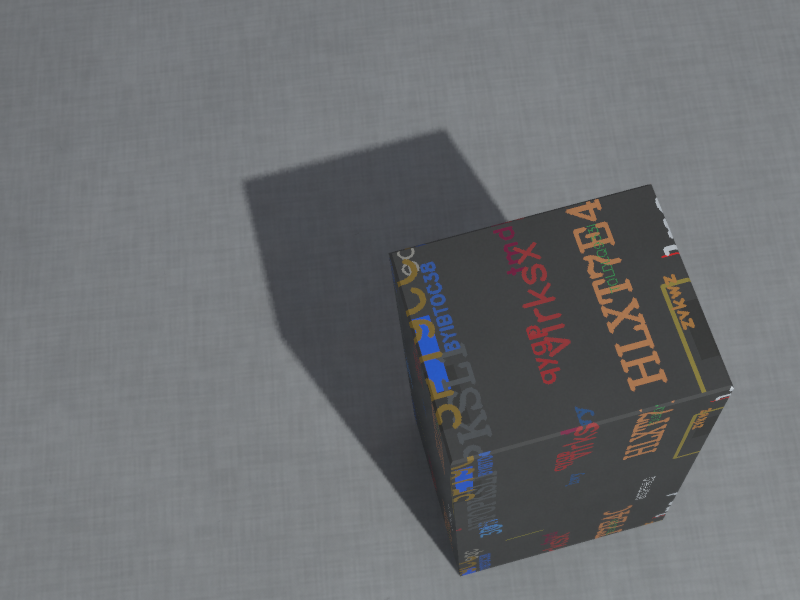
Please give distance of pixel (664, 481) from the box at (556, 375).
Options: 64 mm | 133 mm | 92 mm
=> 92 mm
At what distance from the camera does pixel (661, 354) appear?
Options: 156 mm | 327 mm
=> 327 mm
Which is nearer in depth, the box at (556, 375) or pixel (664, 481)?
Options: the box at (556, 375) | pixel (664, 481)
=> the box at (556, 375)
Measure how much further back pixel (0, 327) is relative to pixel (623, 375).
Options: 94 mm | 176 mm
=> 176 mm
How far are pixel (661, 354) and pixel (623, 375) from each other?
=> 12 mm
